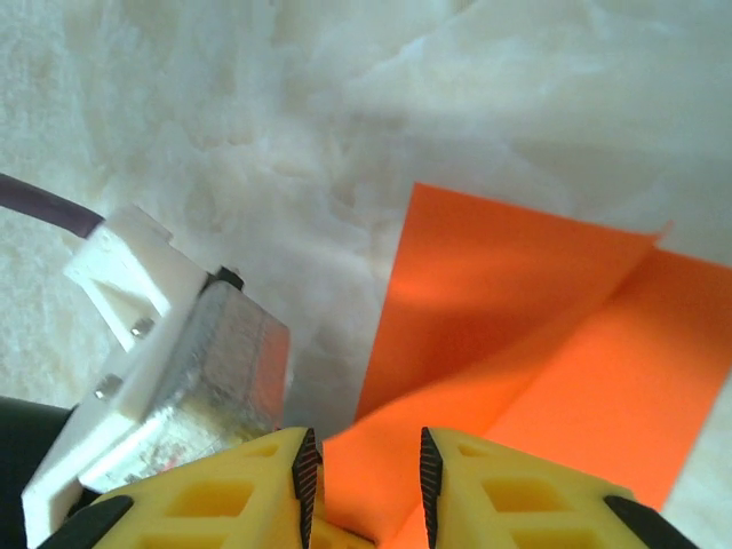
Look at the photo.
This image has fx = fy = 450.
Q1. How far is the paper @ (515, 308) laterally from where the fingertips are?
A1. 46 millimeters to the right.

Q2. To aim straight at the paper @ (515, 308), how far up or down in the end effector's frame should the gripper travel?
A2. 4 millimeters up.

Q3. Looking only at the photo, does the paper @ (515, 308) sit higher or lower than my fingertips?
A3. Higher.

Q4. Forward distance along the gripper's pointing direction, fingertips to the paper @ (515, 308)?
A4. Approximately 53 millimeters.

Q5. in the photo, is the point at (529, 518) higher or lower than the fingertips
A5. Lower.

